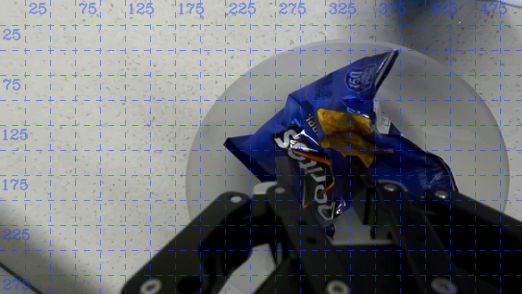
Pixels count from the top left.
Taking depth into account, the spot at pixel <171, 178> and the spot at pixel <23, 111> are 154 millimetres apart.
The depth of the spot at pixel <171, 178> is 296 millimetres.
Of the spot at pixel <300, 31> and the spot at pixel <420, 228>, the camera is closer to the spot at pixel <420, 228>.
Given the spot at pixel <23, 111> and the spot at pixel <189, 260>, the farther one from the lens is the spot at pixel <23, 111>.
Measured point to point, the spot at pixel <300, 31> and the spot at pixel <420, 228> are 191 millimetres apart.
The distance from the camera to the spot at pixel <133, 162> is 293 millimetres.
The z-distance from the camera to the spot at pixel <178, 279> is 79 millimetres.
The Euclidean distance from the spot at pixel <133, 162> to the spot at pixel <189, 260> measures 234 millimetres.
